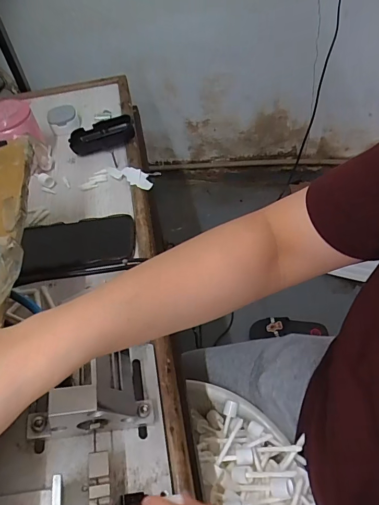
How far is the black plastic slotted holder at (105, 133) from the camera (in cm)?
65.0
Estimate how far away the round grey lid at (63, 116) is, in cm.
69.8
